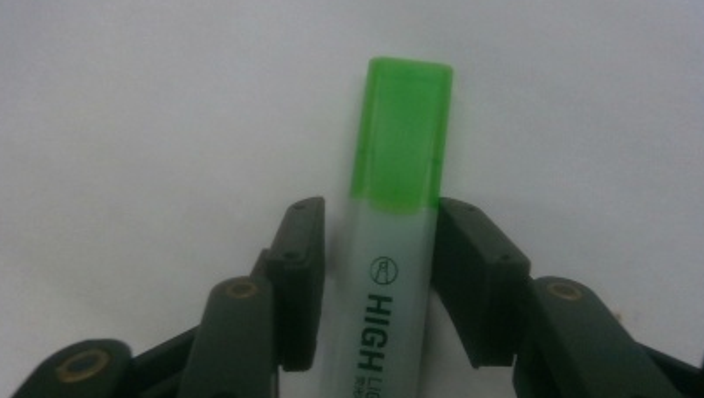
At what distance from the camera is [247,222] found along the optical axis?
0.370ft

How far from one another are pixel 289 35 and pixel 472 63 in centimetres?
5.7

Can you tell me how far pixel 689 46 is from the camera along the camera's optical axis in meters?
0.11

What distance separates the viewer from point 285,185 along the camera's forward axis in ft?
0.37

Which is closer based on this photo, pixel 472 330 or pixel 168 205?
pixel 472 330

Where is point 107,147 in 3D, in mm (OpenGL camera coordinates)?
(-77, 16, -117)

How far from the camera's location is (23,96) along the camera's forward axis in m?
0.12

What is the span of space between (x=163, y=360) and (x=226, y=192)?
0.06 metres

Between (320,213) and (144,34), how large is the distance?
0.09 meters

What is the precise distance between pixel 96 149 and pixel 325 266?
8.4cm

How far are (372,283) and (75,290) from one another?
9.4 cm

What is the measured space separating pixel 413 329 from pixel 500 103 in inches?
2.80

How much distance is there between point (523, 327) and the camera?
0.07 metres

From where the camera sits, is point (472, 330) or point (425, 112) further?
point (425, 112)

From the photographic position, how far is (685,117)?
4.32 inches

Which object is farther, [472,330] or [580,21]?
[580,21]

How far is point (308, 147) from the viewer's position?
0.11 meters

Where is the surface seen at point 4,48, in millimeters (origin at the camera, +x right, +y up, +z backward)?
(-113, 49, -121)

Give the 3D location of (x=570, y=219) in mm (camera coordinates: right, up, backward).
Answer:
(62, -6, -109)

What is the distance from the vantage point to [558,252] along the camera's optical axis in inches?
4.25

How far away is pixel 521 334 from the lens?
67 mm
